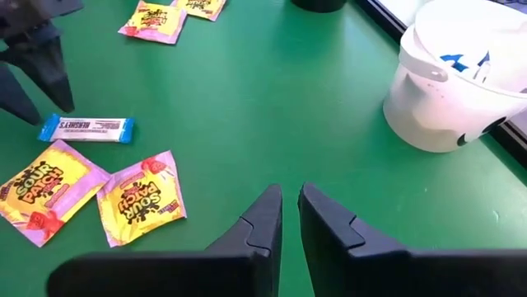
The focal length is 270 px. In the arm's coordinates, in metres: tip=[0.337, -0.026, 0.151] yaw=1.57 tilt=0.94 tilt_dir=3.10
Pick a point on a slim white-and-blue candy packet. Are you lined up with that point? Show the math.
Slim white-and-blue candy packet: at (74, 129)
Where the gripper would land if it went straight down: (270, 265)
Offset right in the picture ≈ -0.218 m
Offset up in the picture ≈ 0.136 m
Picture right, in the arm's axes = (cos(yaw), sin(yaw)) = (cos(1.57), sin(1.57)) = (0.001, 1.000)
Picture up, in the arm's axes = (-sin(yaw), cos(yaw)) = (-1.000, 0.001)
Move = offset right · picture right + offset up · picture up = -0.218 · (0.001, 1.000) + 0.136 · (-1.000, 0.001) = (-0.136, -0.218) m
Target = tip + move = (0.337, -0.026) + (-0.136, -0.218) = (0.201, -0.244) m
Distance to move = √((-0.136)² + (-0.218)²) = 0.257 m
Lined up (within 0.02 m)? 0.257 ≥ 0.02, so no
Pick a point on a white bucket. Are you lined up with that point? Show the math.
White bucket: at (443, 108)
Where the gripper would land if it went straight down: (270, 265)
Offset right in the picture ≈ 0.165 m
Offset up in the picture ≈ 0.130 m
Picture right, in the arm's axes = (cos(yaw), sin(yaw)) = (cos(1.57), sin(1.57)) = (0.001, 1.000)
Picture up, in the arm's axes = (-sin(yaw), cos(yaw)) = (-1.000, 0.001)
Move = offset right · picture right + offset up · picture up = 0.165 · (0.001, 1.000) + 0.130 · (-1.000, 0.001) = (-0.130, 0.165) m
Target = tip + move = (0.337, -0.026) + (-0.130, 0.165) = (0.207, 0.139) m
Distance to move = √((-0.130)² + 0.165²) = 0.210 m
Lined up (within 0.02 m)? 0.210 ≥ 0.02, so no
